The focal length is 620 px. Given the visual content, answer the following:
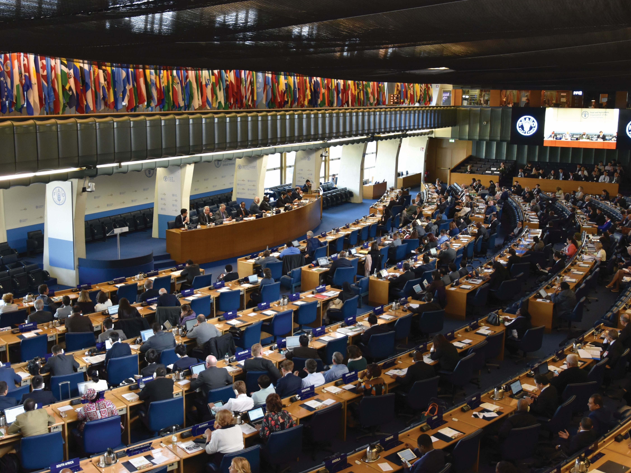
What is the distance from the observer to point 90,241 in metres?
21.1

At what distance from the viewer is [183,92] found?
63.4 feet

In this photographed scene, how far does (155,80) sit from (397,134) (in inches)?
724

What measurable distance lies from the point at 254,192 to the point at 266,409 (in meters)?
17.9

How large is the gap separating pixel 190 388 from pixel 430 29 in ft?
19.5

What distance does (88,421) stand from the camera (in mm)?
7724

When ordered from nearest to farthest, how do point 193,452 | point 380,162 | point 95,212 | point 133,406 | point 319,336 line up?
point 193,452 → point 133,406 → point 319,336 → point 95,212 → point 380,162

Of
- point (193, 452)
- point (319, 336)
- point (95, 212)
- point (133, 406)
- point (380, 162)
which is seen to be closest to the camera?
point (193, 452)

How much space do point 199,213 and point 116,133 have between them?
6.02m

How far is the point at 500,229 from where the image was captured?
82.7ft

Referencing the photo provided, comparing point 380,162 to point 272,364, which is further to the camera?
point 380,162

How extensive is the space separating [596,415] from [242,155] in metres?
16.3

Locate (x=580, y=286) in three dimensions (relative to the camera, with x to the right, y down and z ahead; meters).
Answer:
(5.88, 1.11, 14.13)

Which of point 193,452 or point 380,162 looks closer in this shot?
point 193,452

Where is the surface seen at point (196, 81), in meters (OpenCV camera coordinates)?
(-3.83, -4.98, 19.78)

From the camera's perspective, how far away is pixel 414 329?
12.6 m

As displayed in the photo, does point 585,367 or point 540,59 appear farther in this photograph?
point 585,367

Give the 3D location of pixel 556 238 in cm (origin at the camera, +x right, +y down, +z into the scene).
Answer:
(826, 8, 2182)

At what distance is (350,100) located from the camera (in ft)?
98.0

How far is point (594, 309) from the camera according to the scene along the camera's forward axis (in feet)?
49.1

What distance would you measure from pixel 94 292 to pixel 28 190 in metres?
8.42

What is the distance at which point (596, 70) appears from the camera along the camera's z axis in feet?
33.7

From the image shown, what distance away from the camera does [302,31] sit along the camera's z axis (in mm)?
5552
